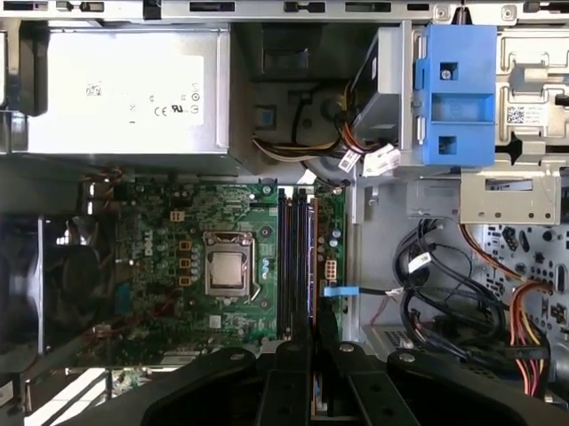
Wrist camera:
camera to the CPU socket distance pls
Roughly 14.1 inches.
Estimate the CPU socket's real width, not how big it looks in the image.
Roughly 2.0 inches.
